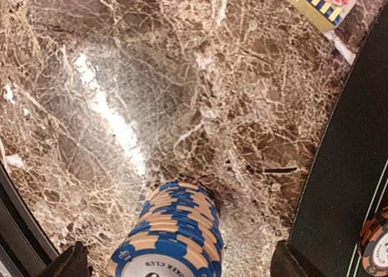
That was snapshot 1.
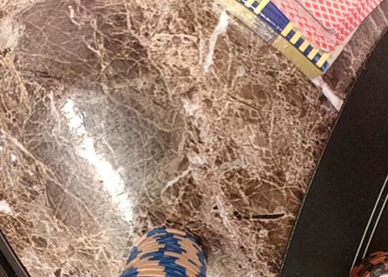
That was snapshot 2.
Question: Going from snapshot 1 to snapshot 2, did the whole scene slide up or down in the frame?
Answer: down

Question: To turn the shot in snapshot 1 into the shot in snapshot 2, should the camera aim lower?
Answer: no

